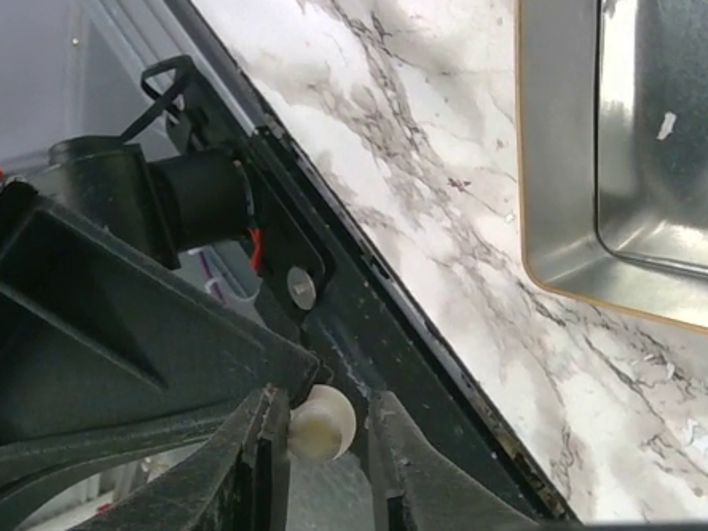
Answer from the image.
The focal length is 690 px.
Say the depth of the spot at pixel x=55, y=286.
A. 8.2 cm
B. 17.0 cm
B
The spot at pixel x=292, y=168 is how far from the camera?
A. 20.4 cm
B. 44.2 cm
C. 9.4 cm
B
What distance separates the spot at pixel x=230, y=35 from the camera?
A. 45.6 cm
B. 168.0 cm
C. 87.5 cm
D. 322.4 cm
A
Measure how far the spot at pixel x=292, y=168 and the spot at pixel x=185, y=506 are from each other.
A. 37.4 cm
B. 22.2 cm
A
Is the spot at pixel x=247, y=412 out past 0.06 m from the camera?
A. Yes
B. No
A
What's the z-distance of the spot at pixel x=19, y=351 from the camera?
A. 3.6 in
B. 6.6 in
B
